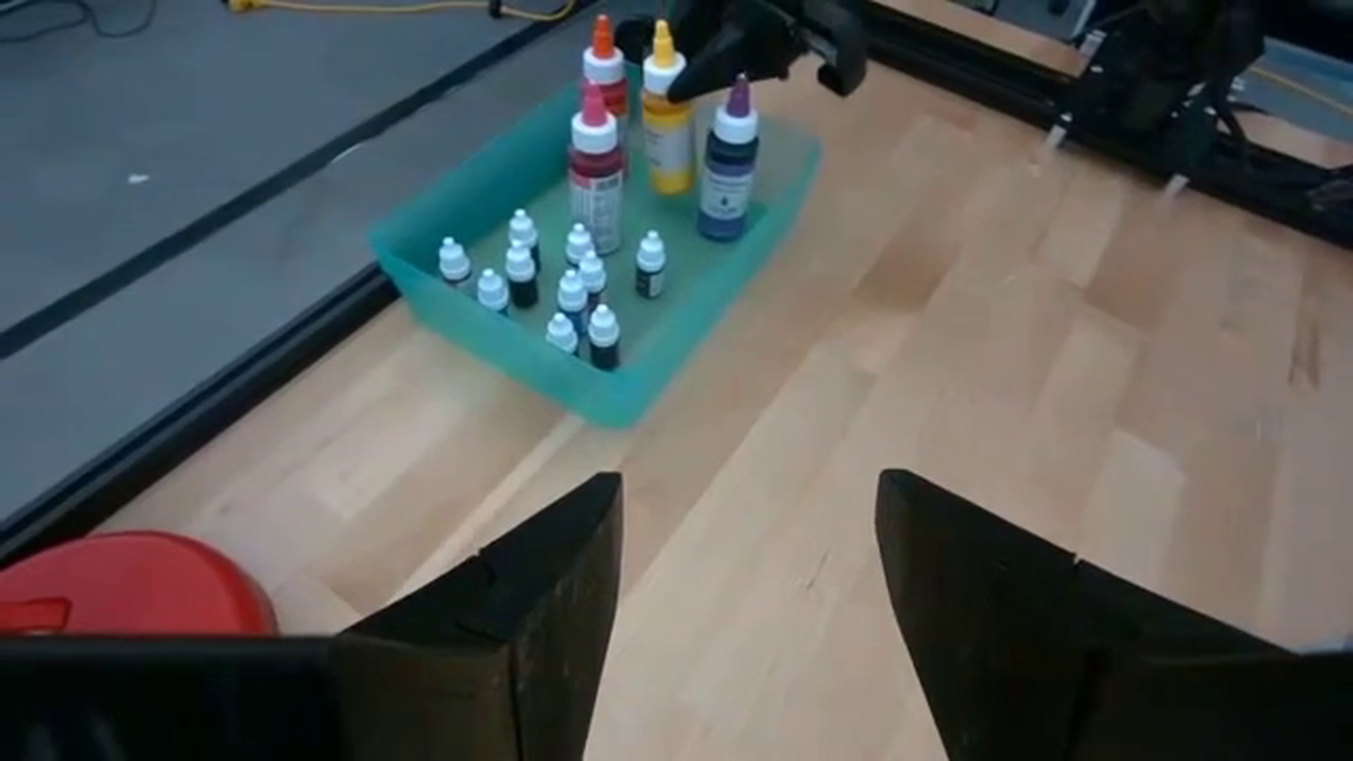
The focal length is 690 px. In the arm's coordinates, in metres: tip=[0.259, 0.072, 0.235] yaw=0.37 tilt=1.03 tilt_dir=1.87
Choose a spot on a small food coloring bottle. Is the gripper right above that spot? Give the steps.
Small food coloring bottle: pixel (650, 261)
Where the gripper would land: below the image
Gap right in the image ≈ -0.010 m
Gap up in the image ≈ 0.288 m
Image right, in the arm's axes = (cos(yaw), sin(yaw)) = (cos(0.37), sin(0.37)) = (0.932, 0.362)
Image up, in the arm's axes = (-sin(yaw), cos(yaw)) = (-0.362, 0.932)
Move = gap right · image right + gap up · image up = -0.010 · (0.932, 0.362) + 0.288 · (-0.362, 0.932) = (-0.114, 0.265) m
New position = tip + move = (0.259, 0.072) + (-0.114, 0.265) = (0.145, 0.337) m
Length of the move = √((-0.114)² + 0.265²) = 0.288 m
Lined up (within 0.02 m)? 0.288 ≥ 0.02, so no
